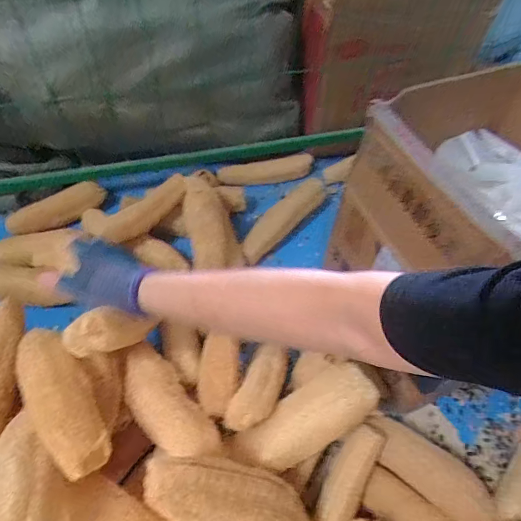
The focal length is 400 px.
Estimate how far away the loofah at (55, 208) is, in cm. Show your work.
Opposite edges: (9, 232), (104, 189)
True span ≈ 23.3 cm
Apparent span = sqrt((104 - 9)^2 + (232 - 189)^2) = 104 px
Distance = focal length * true span / apparent span = 400 * 23.3 / 104 = 89.6 cm
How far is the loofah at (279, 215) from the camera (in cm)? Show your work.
Opposite edges: (244, 254), (322, 181)
True span ≈ 24.6 cm
Apparent span = sqrt((322 - 244)^2 + (254 - 181)^2) = 107 px
Distance = focal length * true span / apparent span = 400 * 24.6 / 107 = 92.0 cm
